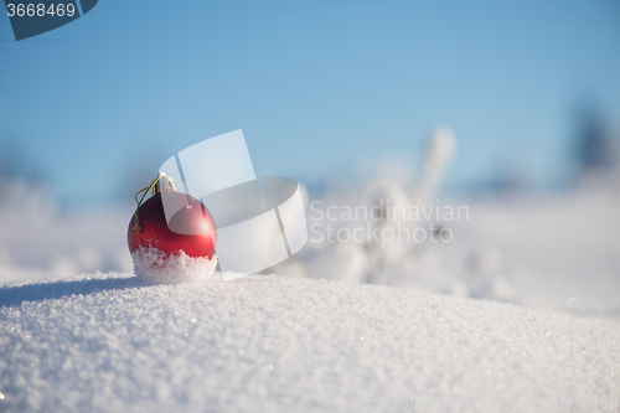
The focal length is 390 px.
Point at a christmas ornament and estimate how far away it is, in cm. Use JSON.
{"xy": [171, 236], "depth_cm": 26.1}
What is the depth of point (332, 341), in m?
0.197
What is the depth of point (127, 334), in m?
0.197
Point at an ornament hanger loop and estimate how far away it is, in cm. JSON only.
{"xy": [141, 200], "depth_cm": 27.2}
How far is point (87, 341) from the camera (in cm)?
19.4
